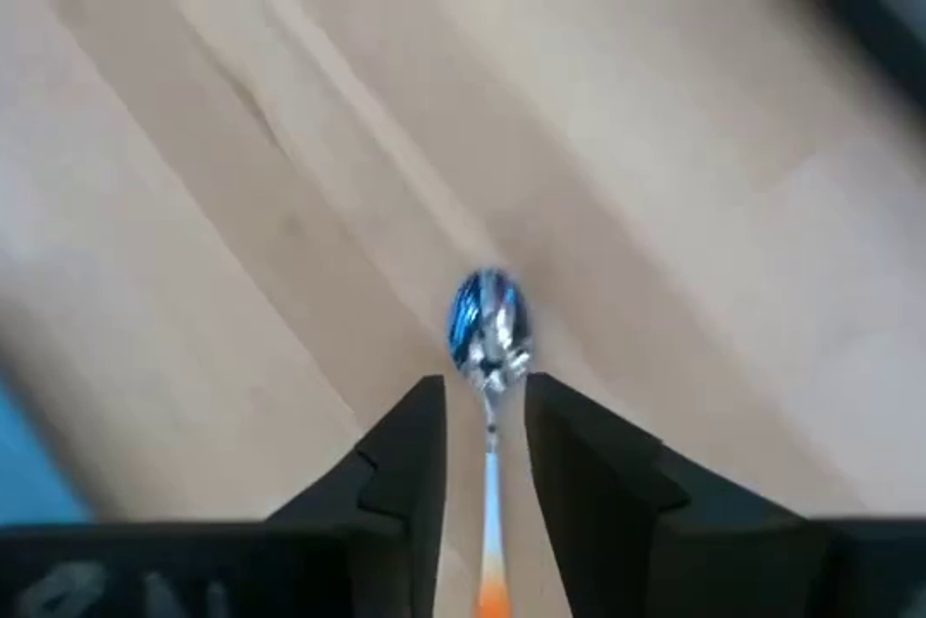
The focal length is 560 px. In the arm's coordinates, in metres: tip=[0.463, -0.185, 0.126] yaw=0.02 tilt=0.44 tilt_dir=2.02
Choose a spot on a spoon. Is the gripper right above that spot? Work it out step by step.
Spoon: pixel (489, 338)
Going straight down, the gripper lands at: (515, 365)
Gap right in the picture: about -0.010 m
Gap up in the picture: about 0.011 m
Picture right, in the arm's axes = (cos(yaw), sin(yaw)) = (cos(0.02), sin(0.02)) = (1.000, 0.020)
Picture up, in the arm's axes = (-sin(yaw), cos(yaw)) = (-0.020, 1.000)
Move = gap right * picture right + gap up * picture up = -0.010 * (1.000, 0.020) + 0.011 * (-0.020, 1.000) = (-0.010, 0.011) m
New position = tip + move = (0.463, -0.185) + (-0.010, 0.011) = (0.453, -0.174) m
Distance to move = sqrt((-0.010)^2 + 0.011^2) = 0.015 m
Lined up (within 0.02 m)? 0.015 < 0.02, so yes
